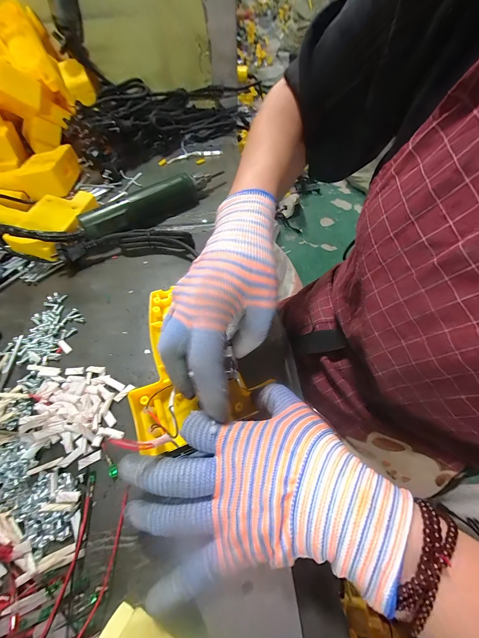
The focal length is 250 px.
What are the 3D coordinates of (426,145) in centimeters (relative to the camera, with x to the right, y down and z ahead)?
(12.0, -11.1, 16.4)

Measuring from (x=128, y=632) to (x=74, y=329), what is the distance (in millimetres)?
259

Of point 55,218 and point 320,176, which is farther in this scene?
point 55,218

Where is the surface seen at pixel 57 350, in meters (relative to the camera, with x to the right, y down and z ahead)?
(-0.202, 0.036, 0.267)

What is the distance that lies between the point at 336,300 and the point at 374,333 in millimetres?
82

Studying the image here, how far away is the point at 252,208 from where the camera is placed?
0.191 meters

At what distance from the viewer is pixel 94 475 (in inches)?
7.97

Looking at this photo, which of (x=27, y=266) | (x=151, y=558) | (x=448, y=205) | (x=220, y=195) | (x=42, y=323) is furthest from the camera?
(x=220, y=195)

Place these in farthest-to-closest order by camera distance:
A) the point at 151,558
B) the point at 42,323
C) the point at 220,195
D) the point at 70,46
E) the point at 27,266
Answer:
the point at 70,46
the point at 220,195
the point at 27,266
the point at 42,323
the point at 151,558

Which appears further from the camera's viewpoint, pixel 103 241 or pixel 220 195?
pixel 220 195

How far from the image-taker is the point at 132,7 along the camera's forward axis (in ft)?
1.617

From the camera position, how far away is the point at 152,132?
49.7 centimetres

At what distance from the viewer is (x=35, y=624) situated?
153 millimetres

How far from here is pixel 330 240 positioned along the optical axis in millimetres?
1577

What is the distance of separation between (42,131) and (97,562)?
2.388ft

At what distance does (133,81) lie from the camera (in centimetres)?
49.5

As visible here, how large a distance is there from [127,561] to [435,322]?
279 millimetres

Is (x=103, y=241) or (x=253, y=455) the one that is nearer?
(x=253, y=455)

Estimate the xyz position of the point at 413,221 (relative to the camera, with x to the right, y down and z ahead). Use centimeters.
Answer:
(11.7, -6.6, 17.0)

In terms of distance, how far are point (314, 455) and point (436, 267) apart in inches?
5.69

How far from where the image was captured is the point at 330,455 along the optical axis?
0.150m

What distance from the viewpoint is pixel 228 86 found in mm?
585

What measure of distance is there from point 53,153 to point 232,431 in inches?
22.23
